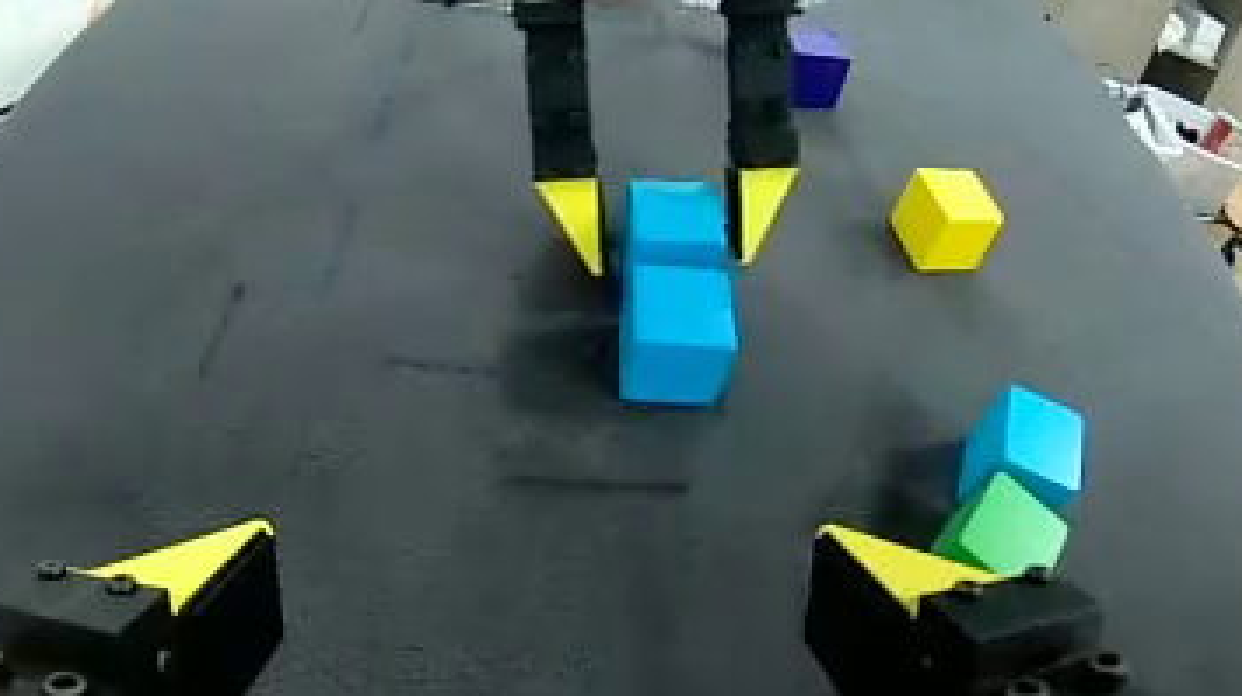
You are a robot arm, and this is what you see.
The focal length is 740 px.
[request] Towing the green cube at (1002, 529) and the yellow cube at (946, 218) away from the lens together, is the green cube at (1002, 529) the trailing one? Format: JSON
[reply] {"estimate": "yes"}
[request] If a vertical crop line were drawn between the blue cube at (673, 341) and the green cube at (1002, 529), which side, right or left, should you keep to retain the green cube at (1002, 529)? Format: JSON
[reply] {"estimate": "right"}
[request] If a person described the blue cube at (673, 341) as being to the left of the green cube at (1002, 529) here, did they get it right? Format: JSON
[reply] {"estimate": "yes"}
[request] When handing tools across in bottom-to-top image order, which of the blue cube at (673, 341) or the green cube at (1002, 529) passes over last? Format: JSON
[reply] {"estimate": "the blue cube"}
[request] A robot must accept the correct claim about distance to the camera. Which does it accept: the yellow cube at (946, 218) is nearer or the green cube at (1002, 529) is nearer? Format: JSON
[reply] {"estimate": "the green cube is nearer"}
